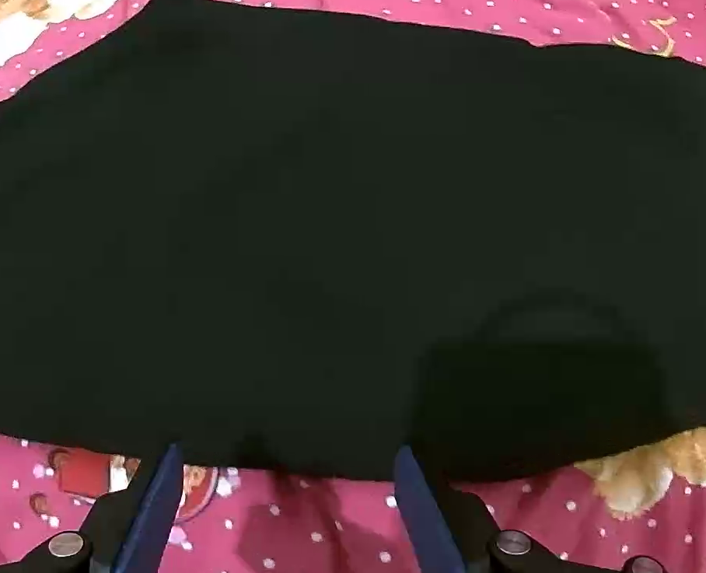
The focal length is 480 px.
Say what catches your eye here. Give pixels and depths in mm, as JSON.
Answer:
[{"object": "flat pants", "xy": [288, 213], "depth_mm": 185}]

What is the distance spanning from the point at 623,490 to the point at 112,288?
0.224m

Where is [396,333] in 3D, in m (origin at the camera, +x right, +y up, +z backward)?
(0.016, -0.016, -0.168)

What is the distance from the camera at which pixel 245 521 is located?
15.6cm

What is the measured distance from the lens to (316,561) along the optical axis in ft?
0.492

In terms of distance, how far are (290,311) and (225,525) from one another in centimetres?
8.3

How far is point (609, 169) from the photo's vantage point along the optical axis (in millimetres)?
185

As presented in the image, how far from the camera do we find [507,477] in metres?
0.156

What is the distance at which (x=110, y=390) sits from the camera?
169 mm

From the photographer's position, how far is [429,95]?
199 mm

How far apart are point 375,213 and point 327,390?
6.9cm

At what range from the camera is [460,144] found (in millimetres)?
191

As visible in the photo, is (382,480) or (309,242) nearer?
(382,480)

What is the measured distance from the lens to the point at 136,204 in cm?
19.1

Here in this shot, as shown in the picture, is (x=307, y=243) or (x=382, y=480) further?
(x=307, y=243)

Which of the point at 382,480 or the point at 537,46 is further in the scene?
the point at 537,46

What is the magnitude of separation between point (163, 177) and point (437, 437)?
15.3cm

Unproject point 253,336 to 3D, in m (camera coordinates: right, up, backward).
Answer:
(-0.036, -0.018, -0.171)
